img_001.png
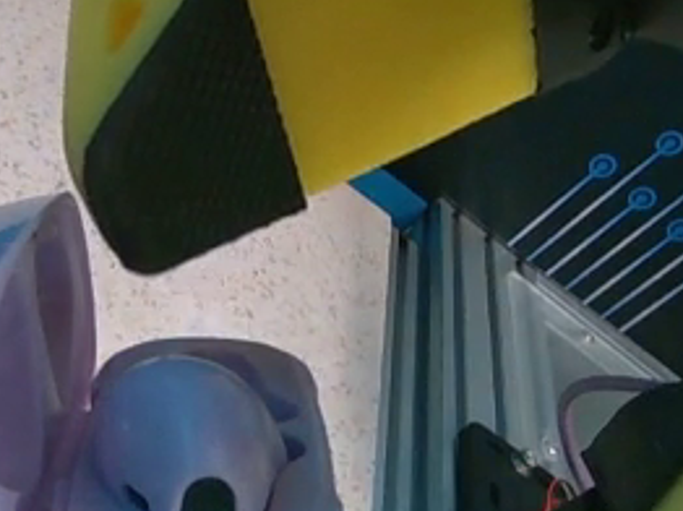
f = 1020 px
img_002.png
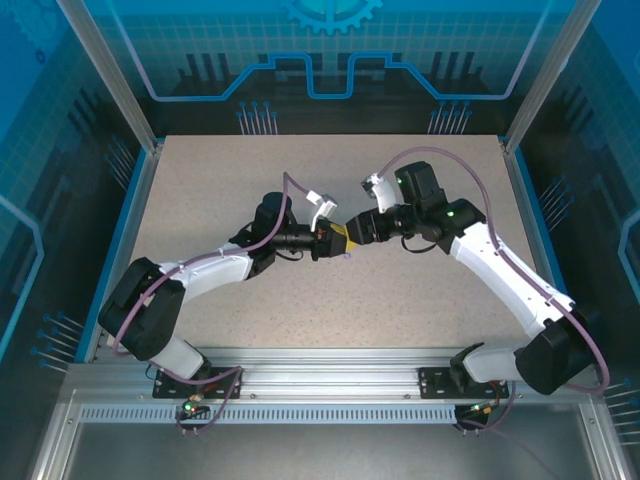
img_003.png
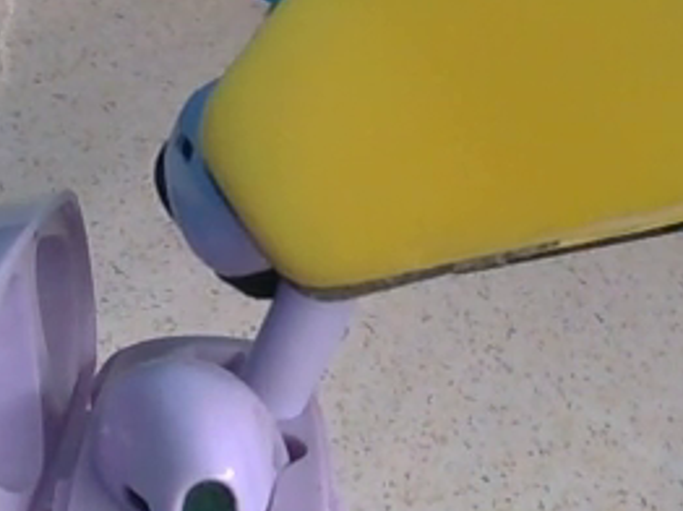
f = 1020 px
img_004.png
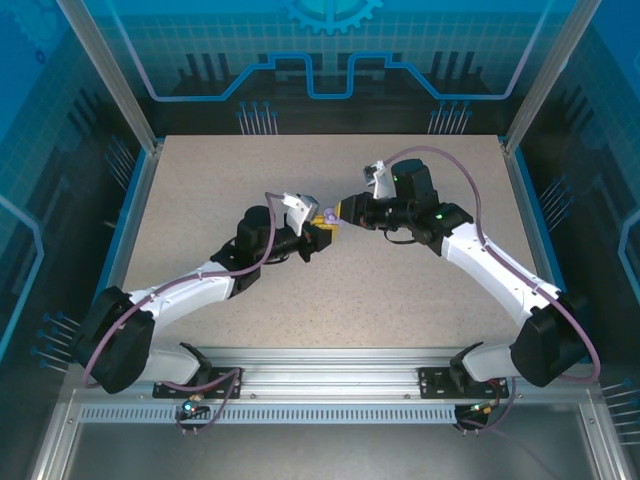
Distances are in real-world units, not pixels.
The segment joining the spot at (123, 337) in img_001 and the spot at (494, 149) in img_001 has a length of 14.0in.
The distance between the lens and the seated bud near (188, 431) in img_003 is 2.5in.
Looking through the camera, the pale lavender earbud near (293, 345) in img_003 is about 3.0in away.
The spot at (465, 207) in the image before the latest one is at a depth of 2.5in.
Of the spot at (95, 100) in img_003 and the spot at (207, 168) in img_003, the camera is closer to the spot at (207, 168) in img_003.
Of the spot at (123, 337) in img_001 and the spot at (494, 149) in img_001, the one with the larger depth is the spot at (494, 149) in img_001.
